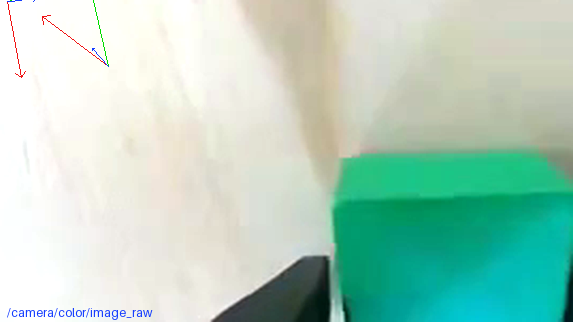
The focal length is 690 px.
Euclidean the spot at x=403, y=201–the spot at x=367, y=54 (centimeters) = 3.0
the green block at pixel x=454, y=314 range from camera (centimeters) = 9.4
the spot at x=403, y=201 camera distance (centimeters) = 8.9
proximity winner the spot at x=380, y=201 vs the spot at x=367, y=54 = spot at x=380, y=201
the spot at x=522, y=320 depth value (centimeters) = 9.4
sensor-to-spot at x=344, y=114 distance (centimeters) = 11.2
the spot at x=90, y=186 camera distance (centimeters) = 12.0
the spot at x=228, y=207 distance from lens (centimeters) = 11.8
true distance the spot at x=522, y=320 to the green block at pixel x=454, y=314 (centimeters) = 1.0
